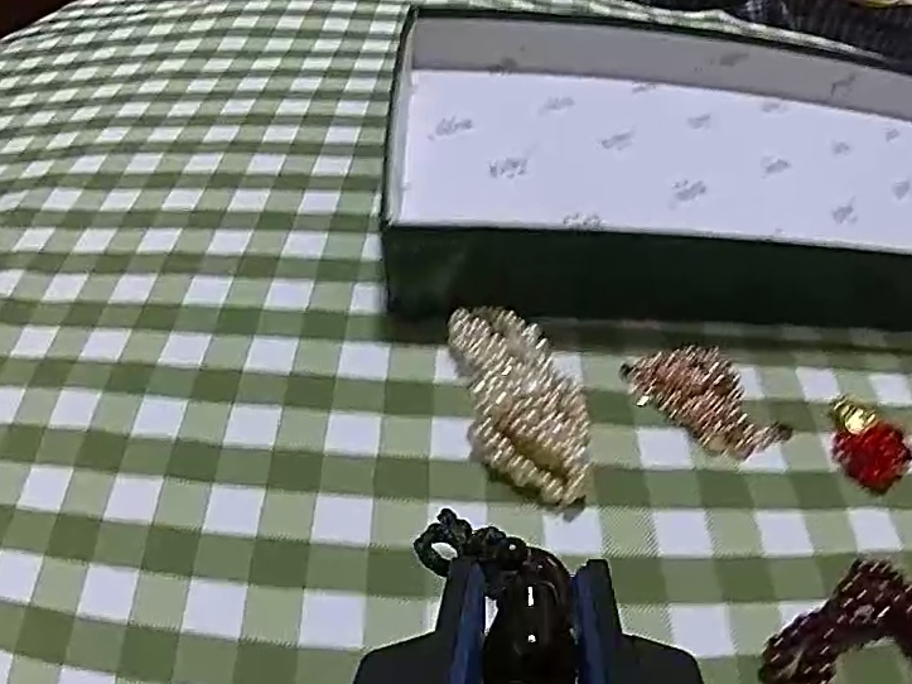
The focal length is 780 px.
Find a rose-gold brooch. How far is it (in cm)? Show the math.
Location: (700, 396)
Edge pixels: (655, 353), (754, 452)
Size in the image = √((754 − 655)² + (452 − 353)²) = 140 px
True size ≈ 4.3 cm
Distance from the camera = focal length × true size / size in the image = 780 × 4.3 / 140 = 24.0 cm
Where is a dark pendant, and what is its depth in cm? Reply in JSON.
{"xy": [527, 675], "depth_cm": 10.8}
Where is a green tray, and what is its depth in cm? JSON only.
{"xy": [760, 278], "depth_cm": 24.4}
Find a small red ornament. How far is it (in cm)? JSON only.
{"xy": [872, 449], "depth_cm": 21.3}
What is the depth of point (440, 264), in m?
0.229
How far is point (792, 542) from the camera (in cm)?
19.9
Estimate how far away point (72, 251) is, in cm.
25.5
